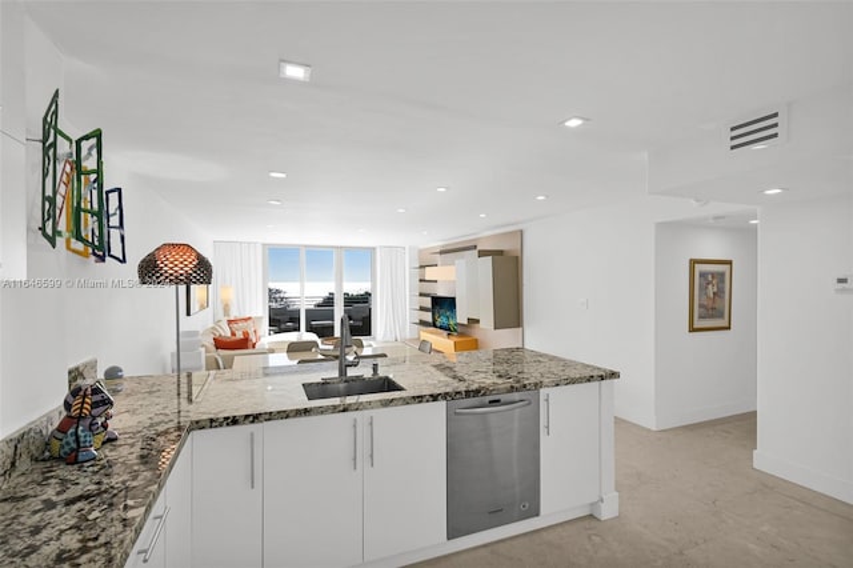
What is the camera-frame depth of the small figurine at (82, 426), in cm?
141.3
